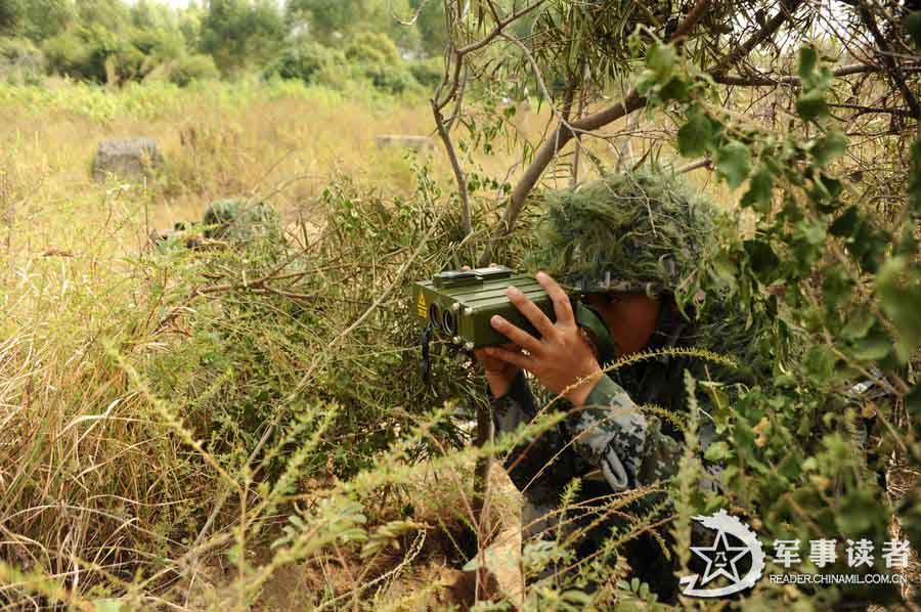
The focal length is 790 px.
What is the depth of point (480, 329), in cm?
109.1
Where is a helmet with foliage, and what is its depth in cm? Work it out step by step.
Pixel: (627, 236)
Edge pixels: (533, 236), (715, 234)
Size in pixels = √((715 - 533)² + (236 - 234)²) = 182 px
Physical size ≈ 27.6 cm
Distance = focal length × physical size / size in pixels = 790 × 27.6 / 182 = 119.8 cm
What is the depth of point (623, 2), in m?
1.20
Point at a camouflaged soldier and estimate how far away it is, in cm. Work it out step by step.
Pixel: (569, 358)
Edge pixels: (578, 552), (630, 177)
Size in pixels = √((630 - 578)² + (552 - 177)²) = 379 px
Physical size ≈ 57.2 cm
Distance = focal length × physical size / size in pixels = 790 × 57.2 / 379 = 119.2 cm
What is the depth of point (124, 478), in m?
1.21
